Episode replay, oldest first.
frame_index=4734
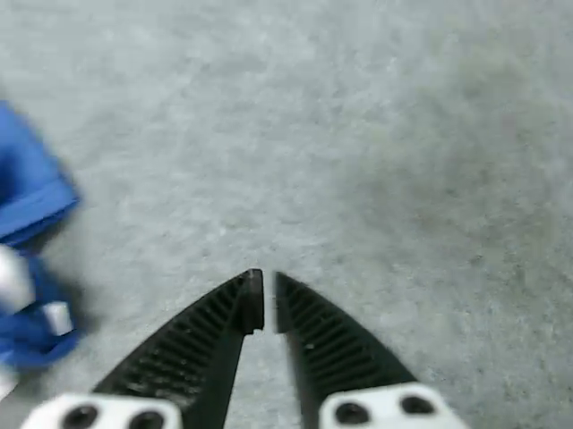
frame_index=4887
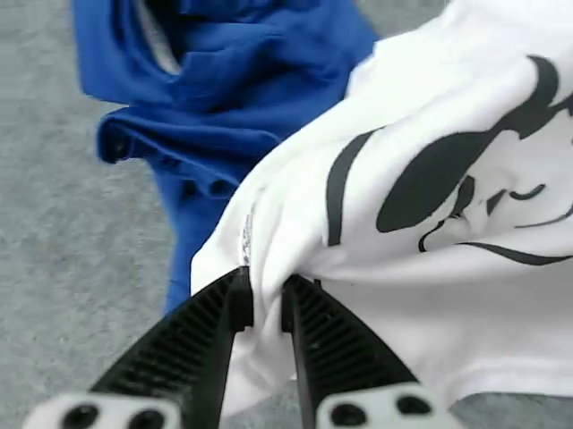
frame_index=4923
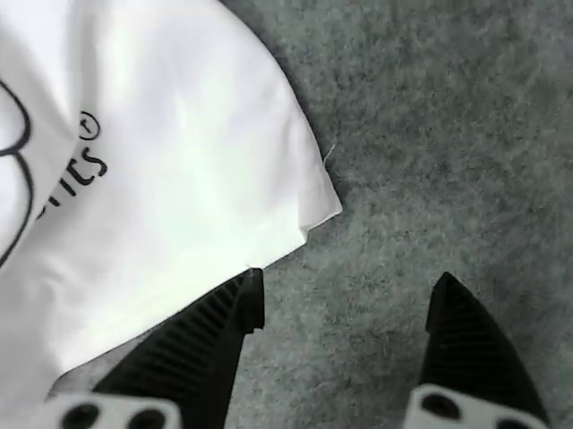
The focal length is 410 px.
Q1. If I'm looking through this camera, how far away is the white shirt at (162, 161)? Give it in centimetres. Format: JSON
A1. {"result_cm": 17}

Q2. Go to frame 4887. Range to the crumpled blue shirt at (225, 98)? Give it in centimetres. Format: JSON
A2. {"result_cm": 19}

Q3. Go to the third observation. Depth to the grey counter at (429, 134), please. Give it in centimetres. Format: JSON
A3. {"result_cm": 16}

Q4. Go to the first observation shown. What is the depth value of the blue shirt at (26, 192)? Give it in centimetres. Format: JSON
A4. {"result_cm": 21}

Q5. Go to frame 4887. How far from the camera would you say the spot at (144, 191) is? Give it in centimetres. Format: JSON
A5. {"result_cm": 23}

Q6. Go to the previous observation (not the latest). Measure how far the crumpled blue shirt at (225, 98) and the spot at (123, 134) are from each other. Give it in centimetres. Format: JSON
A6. {"result_cm": 5}

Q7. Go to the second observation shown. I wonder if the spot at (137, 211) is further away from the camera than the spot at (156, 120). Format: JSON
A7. {"result": true}

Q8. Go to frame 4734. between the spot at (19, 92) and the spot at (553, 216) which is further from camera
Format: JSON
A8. {"result": "spot at (19, 92)"}

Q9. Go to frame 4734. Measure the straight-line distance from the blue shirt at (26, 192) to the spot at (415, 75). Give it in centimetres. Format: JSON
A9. {"result_cm": 21}

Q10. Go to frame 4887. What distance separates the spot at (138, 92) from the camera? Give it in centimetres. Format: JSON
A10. {"result_cm": 19}

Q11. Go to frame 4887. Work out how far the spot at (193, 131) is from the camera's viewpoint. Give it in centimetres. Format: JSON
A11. {"result_cm": 17}

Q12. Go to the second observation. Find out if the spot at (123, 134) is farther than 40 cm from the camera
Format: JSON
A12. {"result": false}

